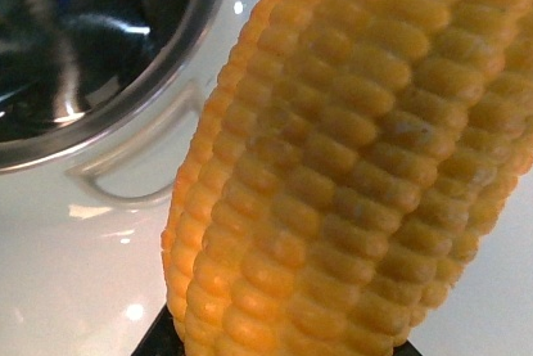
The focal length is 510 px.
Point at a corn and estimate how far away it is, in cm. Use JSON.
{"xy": [423, 37], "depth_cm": 6.8}
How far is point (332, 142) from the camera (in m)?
0.07
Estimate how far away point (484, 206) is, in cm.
7.2
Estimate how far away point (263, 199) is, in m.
0.07
